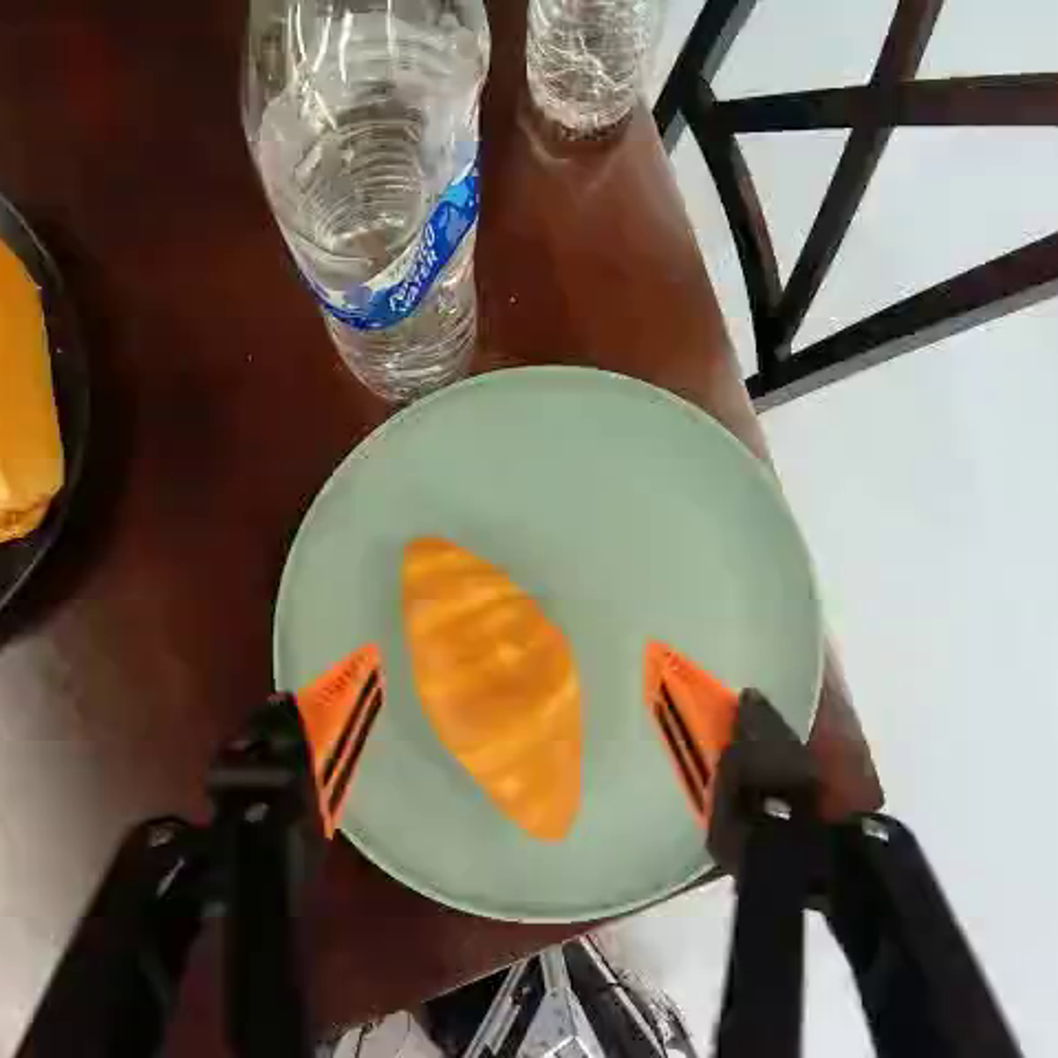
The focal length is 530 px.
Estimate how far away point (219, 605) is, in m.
0.248
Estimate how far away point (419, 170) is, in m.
0.126
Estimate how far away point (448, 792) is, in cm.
24.7
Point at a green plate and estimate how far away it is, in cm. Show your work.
Pixel: (688, 519)
Opposite edges: (455, 385), (647, 906)
Size in pixels = √((647 − 455)² + (906 − 385)²) = 555 px
Real size ≈ 25.7 cm
Depth = focal length × real size / size in pixels = 530 × 25.7 / 555 = 24.5 cm
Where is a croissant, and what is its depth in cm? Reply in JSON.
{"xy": [492, 684], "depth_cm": 21.5}
